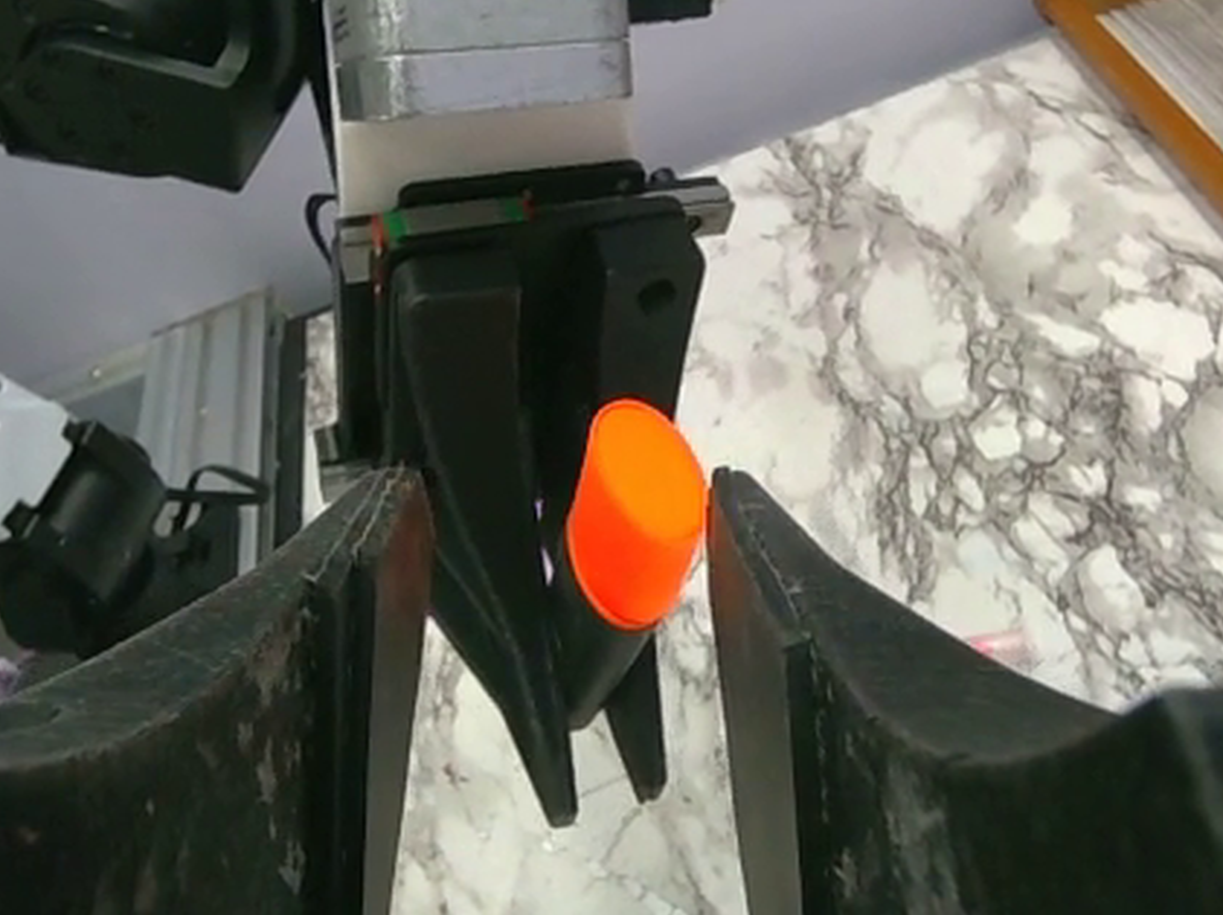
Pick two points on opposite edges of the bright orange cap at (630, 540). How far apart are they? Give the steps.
True size ≈ 3.7 cm
Endpoints: (610, 622), (662, 417)
Size in pixels = √((662 - 610)² + (622 - 417)²) = 211 px
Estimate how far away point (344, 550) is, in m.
0.111
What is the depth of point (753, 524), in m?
0.118
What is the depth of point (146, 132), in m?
0.281
